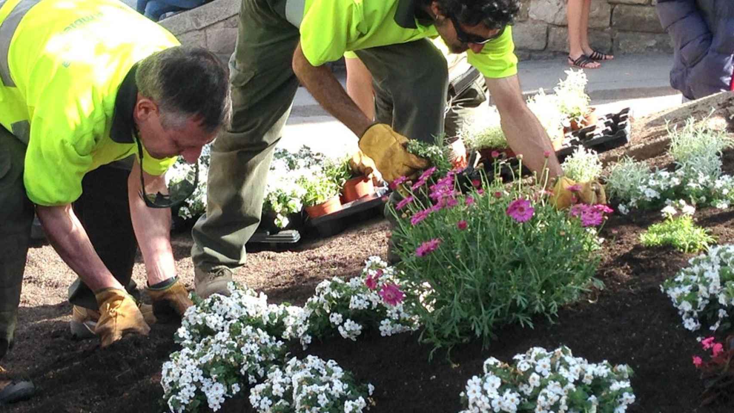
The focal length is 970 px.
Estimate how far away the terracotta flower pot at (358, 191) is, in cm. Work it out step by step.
Edge pixels: (341, 192), (373, 183)
Physical span ≈ 18.5 cm
Span in the image = √((373 - 341)² + (192 - 183)²) = 33 px
Distance = focal length · physical span / span in the image = 970 · 18.5 / 33 = 543.8 cm
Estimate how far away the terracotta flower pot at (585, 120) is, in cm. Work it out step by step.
Edge pixels: (570, 124), (597, 115)
Physical span ≈ 16.3 cm
Span in the image = √((597 - 570)² + (124 - 115)²) = 28 px
Distance = focal length · physical span / span in the image = 970 · 16.3 / 28 = 564.7 cm
